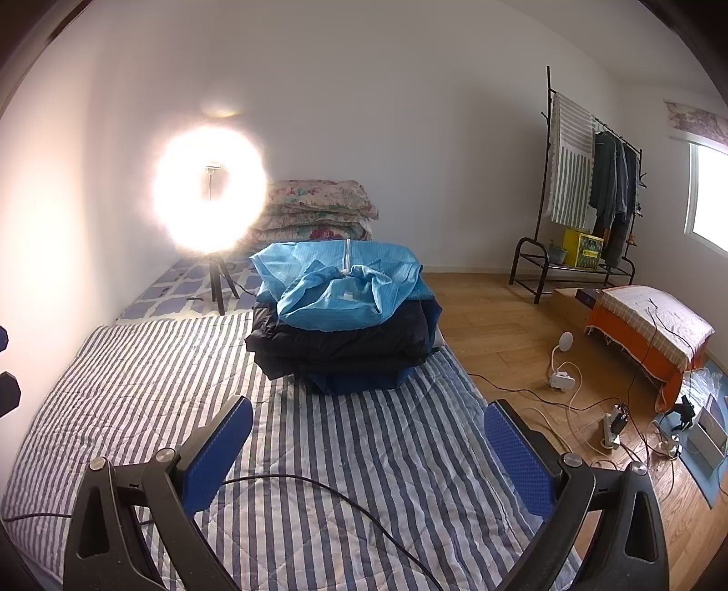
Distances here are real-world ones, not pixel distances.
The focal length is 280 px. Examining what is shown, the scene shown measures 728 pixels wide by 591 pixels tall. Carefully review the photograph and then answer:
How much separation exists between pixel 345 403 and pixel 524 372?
2.926 ft

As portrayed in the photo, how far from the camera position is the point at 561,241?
1.68m

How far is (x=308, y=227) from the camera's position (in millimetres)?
1211

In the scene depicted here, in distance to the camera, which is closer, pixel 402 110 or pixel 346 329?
pixel 346 329

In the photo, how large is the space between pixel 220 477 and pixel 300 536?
27.0cm

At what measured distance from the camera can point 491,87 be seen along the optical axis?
129.8 centimetres

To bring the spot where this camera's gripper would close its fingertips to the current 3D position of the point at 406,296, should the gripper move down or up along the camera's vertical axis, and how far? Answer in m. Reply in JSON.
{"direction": "up", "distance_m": 0.063}

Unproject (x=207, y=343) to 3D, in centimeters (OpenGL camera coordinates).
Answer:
(-36.9, -7.1, -57.6)

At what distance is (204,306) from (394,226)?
1.30 m

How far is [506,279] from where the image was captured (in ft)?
6.30

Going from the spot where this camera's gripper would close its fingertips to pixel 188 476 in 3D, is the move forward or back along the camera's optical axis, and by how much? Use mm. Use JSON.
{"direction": "back", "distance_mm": 69}

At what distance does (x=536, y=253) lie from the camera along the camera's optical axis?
1.73 meters

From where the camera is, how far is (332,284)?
43.8 centimetres

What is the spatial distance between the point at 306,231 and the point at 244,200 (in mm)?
598

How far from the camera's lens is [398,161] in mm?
1519

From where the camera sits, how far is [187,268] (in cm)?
103.5

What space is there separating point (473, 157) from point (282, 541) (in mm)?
2024

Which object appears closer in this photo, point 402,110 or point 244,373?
point 244,373

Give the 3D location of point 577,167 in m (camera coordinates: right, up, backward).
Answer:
(1.441, 0.988, -1.306)

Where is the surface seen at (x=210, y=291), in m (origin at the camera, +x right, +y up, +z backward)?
(-0.519, 0.070, -0.829)

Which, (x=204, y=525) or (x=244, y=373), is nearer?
(x=204, y=525)

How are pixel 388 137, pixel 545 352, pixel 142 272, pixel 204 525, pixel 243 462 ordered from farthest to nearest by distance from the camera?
1. pixel 388 137
2. pixel 545 352
3. pixel 142 272
4. pixel 243 462
5. pixel 204 525

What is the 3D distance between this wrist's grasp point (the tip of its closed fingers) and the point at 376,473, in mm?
275

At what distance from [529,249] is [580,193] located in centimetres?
61.0

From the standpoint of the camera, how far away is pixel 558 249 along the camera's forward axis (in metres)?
1.60

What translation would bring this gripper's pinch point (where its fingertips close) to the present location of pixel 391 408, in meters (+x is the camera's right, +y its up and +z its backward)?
(0.041, -0.121, -0.313)

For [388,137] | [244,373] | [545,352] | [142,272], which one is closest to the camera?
[244,373]
